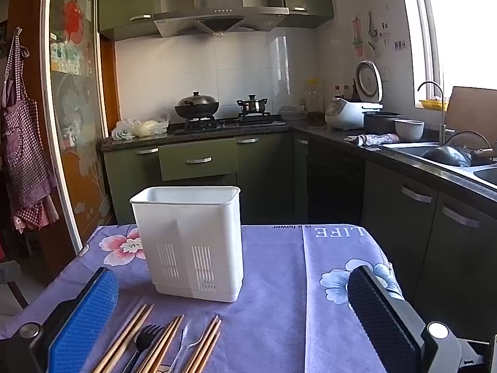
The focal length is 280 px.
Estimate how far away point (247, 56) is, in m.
2.148
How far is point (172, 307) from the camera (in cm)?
38.2
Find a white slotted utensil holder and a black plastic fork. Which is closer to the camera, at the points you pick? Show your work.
White slotted utensil holder: pixel (191, 241), depth: about 35.7 cm
Black plastic fork: pixel (125, 368), depth: about 27.0 cm
Comparison: 27.0 < 35.7
Answer: black plastic fork
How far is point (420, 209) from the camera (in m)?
0.680
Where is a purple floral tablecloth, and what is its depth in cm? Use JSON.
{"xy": [290, 349], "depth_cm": 29.0}
